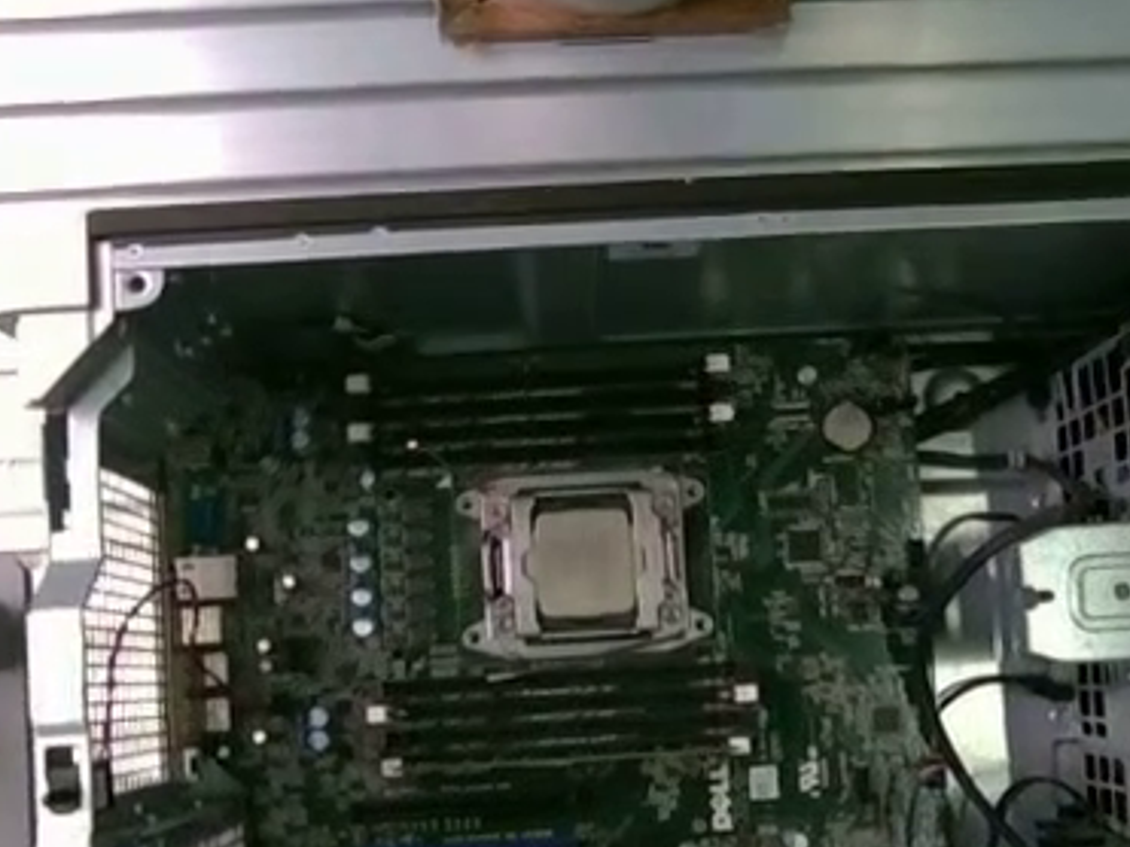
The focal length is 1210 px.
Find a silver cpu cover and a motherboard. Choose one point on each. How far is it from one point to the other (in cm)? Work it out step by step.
Silver cpu cover: pixel (583, 549), depth ≈ 49.6 cm
Motherboard: pixel (549, 650), depth ≈ 49.9 cm
Offset in the image plane ≈ 4.3 cm
Depth offset = 49.9 − 49.6 = 0.3 cm
Total distance = √(offset in the image plane² + depth offset²) = √(4.3² + 0.3²) = 4.3 cm
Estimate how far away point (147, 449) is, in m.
0.440
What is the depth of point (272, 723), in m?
0.493
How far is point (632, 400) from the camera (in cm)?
50.6
